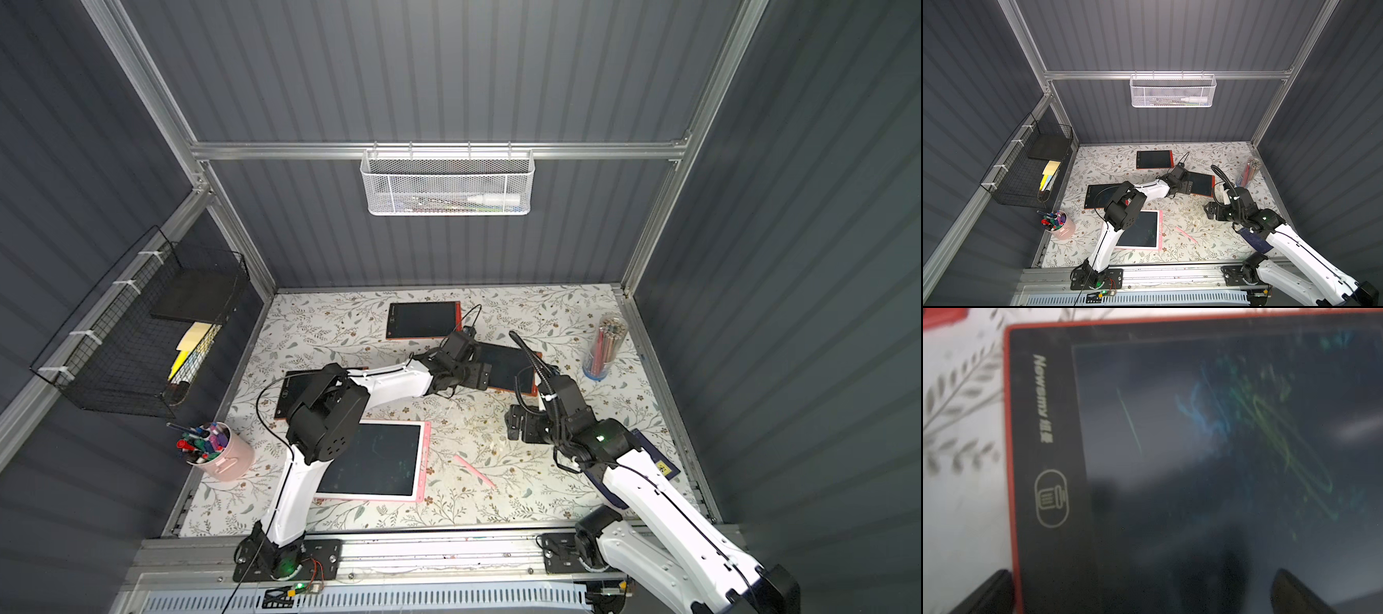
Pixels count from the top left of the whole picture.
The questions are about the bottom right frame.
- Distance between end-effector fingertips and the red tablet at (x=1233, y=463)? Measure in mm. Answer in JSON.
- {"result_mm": 61}
